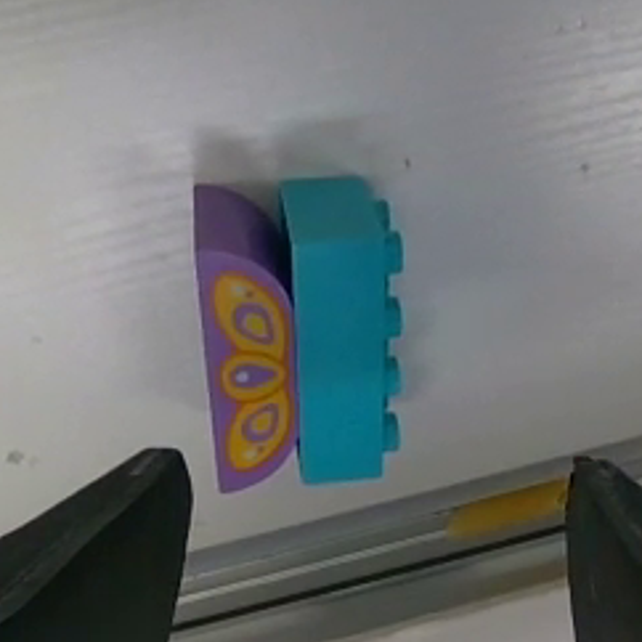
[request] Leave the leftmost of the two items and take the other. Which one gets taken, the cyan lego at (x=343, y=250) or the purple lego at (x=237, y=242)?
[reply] The cyan lego.
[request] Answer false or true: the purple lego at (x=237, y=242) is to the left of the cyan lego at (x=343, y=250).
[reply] True.
